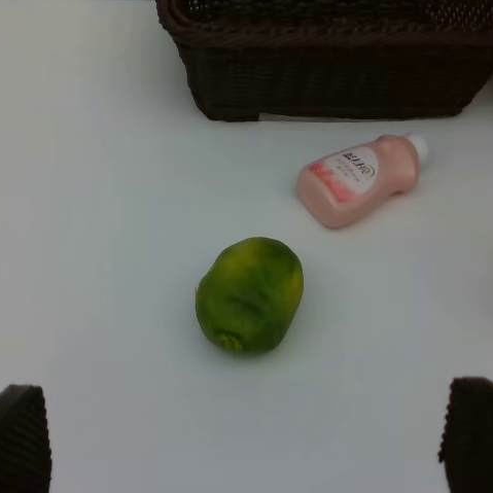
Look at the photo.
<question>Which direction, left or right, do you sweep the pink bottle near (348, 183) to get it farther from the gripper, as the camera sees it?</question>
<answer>right</answer>
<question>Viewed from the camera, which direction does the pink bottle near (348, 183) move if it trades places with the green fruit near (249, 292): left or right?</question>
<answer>left</answer>
